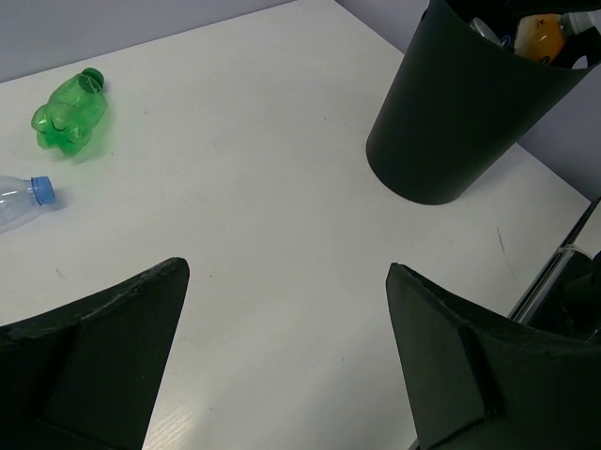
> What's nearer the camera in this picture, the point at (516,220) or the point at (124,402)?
point at (124,402)
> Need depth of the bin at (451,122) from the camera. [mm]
430
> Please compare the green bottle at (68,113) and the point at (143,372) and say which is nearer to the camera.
point at (143,372)
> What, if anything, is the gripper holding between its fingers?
The gripper isn't holding anything.
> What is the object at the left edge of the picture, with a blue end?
A clear plastic bottle
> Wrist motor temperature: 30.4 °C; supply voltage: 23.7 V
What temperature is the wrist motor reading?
The wrist motor is reading 30.4 °C.
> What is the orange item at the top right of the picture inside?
It is inside a dark, round-sided bin.
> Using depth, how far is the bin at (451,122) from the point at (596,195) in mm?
438
